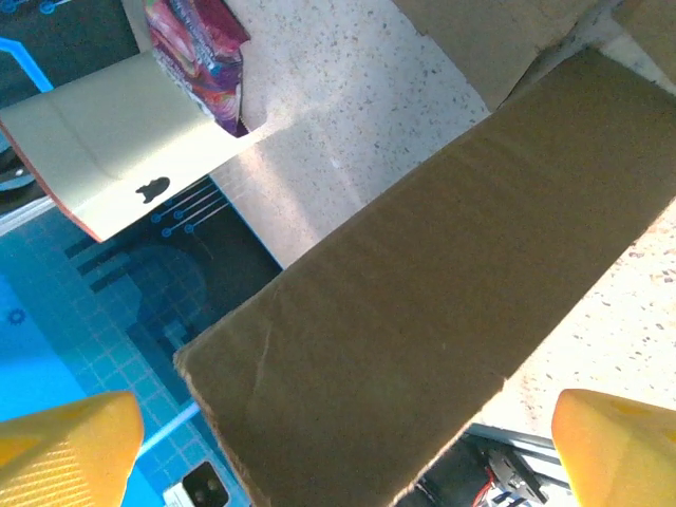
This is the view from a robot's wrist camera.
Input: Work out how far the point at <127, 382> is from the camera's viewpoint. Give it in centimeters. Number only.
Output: 73.6
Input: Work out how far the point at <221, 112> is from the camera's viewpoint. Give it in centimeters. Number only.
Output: 40.5
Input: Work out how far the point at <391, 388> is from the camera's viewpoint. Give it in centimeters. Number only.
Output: 8.7
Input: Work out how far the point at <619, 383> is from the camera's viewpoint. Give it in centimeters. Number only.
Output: 22.3
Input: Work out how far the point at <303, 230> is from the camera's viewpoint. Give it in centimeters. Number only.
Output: 52.7
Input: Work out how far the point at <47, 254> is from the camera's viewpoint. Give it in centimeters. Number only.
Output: 77.2
